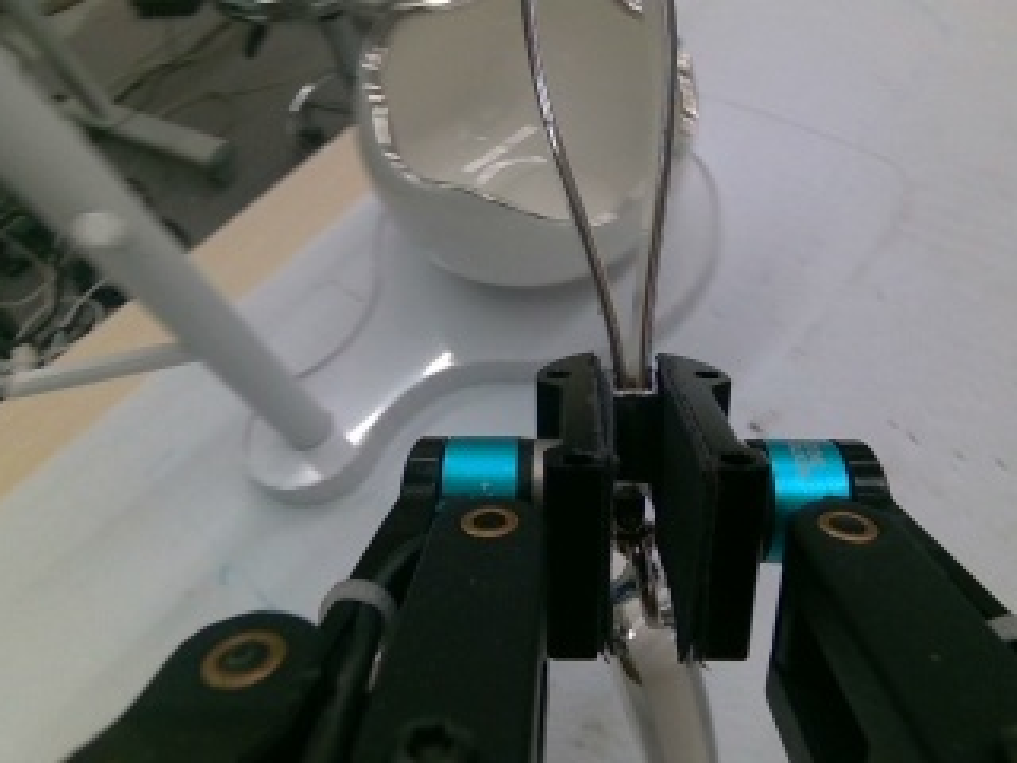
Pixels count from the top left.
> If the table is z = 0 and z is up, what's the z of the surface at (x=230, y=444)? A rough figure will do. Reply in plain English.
Its height is 0 millimeters.
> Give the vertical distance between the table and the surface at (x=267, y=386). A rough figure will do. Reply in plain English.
Its height is 54 millimeters.
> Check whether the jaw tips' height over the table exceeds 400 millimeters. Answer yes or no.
no
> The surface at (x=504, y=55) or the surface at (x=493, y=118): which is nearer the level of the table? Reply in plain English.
The surface at (x=493, y=118) is lower.
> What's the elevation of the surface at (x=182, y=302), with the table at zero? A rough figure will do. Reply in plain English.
Its height is 105 millimeters.
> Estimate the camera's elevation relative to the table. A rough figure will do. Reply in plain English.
It's 250 millimeters up.
